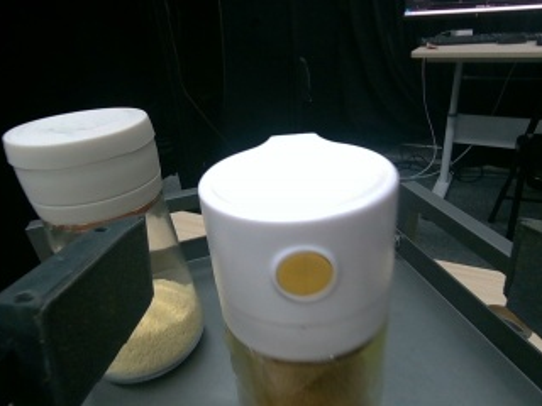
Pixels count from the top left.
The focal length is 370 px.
<question>Does the camera see the point at (475, 41) at a greater distance than the point at (463, 192)?</question>
<answer>No</answer>
<question>depth of the point at (436, 92)
Answer in m.</question>
<answer>About 1.9 metres.</answer>
<question>Give me the range from the camera to the point at (431, 148). Answer in m.</question>
<answer>It's roughly 2.1 metres from the lens.</answer>
<question>Range to the point at (234, 131) (m)?</question>
<answer>That's 1.9 metres.</answer>
<question>the depth at the point at (459, 180) (m)?</question>
<answer>Maybe 2.0 metres.</answer>
